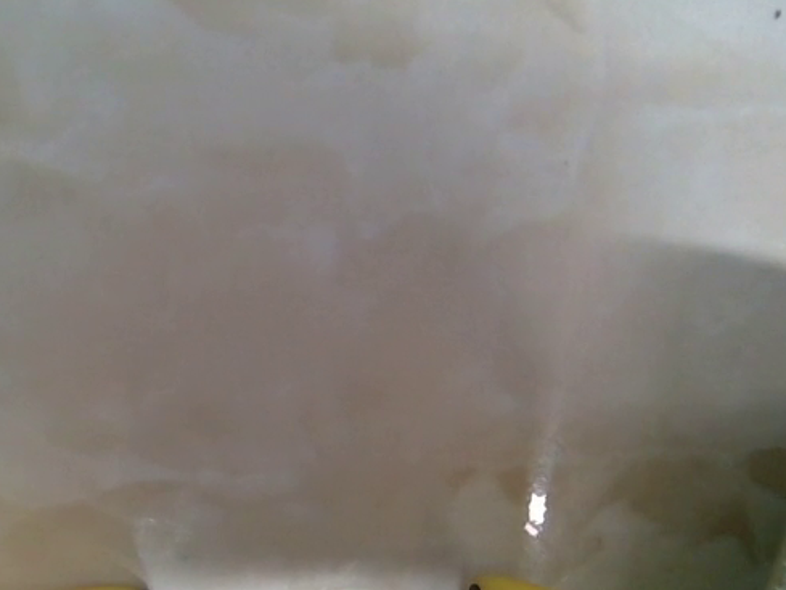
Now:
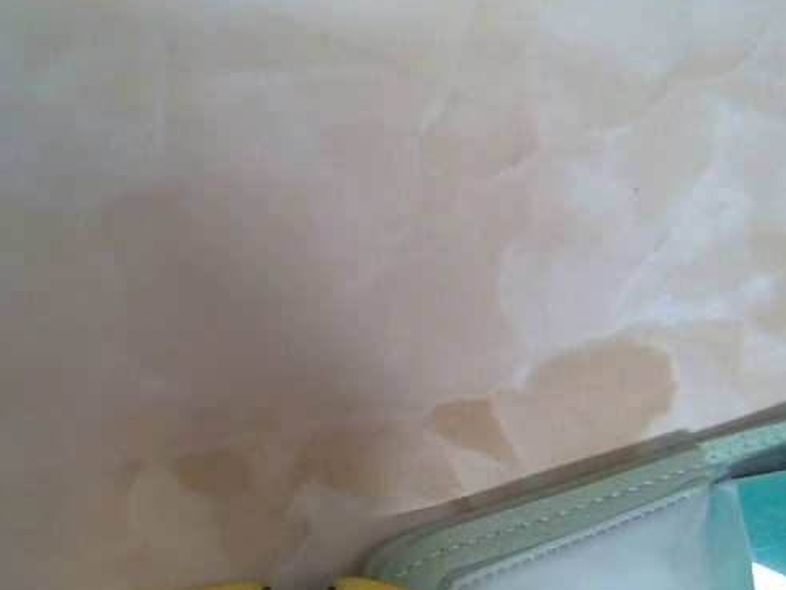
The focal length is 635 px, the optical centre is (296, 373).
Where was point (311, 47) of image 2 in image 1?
[749, 84]
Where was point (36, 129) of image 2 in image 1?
[461, 148]
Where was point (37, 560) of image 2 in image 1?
[360, 544]
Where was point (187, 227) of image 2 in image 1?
[576, 257]
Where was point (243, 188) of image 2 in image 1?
[639, 224]
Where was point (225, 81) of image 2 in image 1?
[654, 114]
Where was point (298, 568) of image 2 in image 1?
[582, 579]
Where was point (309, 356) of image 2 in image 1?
[652, 391]
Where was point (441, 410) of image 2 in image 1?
[757, 454]
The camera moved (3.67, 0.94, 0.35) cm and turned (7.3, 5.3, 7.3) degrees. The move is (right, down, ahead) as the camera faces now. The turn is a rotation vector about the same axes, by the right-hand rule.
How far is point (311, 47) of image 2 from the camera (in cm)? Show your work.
In image 1: (749, 84)
Lens distortion: small
Corrected for the turn = (749, 84) rotated by (-7.3, -5.3, -7.3) degrees = (616, 144)
Shift in x = 616 - 311 = 305 px
Pixels from centre = 616 - 296 = 320 px
Depth = (focal length · move right - pixels from centre · move ahead) / shift = (635 · 3.67 - 320 · 0.35) / 305 = (2330.45 - 112) / 305 = 2218.45 / 305 = 7.3 cm
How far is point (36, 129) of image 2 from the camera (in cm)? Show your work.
In image 1: (461, 148)
Lens distortion: small
Corrected for the turn = (461, 148) rotated by (-7.3, -5.3, -7.3) degrees = (372, 224)
Shift in x = 372 - 36 = 336 px
Pixels from centre = 372 - 296 = 76 px
Depth = (focal length · move right - pixels from centre · move ahead) / shift = (635 · 3.67 - 76 · 0.35) / 336 = (2330.45 - 26.6) / 336 = 2303.85 / 336 = 6.9 cm
